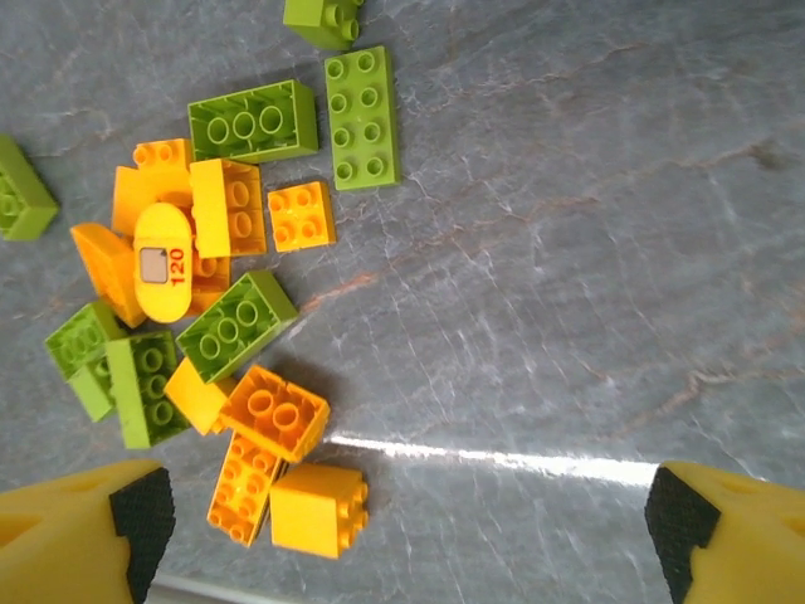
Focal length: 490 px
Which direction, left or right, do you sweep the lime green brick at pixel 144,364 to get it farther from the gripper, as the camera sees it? Left
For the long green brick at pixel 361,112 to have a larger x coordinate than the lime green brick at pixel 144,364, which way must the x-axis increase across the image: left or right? Right
